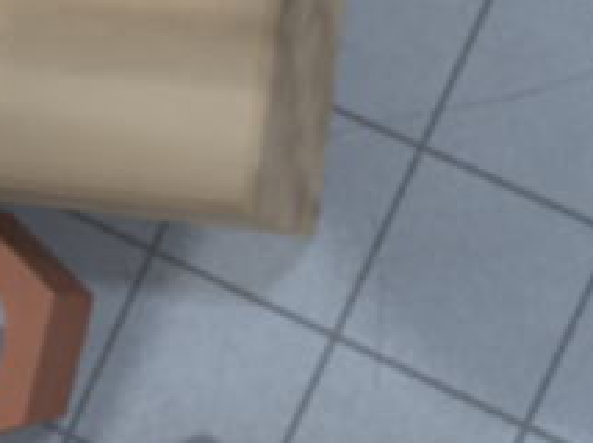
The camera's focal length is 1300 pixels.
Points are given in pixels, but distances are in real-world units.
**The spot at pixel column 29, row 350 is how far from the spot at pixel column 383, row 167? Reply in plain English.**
Going straight from the spot at pixel column 383, row 167 to the spot at pixel column 29, row 350 covers 1.3 inches.

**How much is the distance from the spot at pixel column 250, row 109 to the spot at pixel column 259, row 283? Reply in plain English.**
As the crow flies, the spot at pixel column 250, row 109 to the spot at pixel column 259, row 283 is 1.2 inches.

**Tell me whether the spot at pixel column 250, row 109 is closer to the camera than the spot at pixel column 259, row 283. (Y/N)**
Y

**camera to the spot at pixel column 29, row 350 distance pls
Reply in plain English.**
The distance between the camera and the spot at pixel column 29, row 350 comes out to 4.3 inches.

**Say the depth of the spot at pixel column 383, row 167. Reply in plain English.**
From the look of it, the spot at pixel column 383, row 167 is 4.5 inches from the camera.

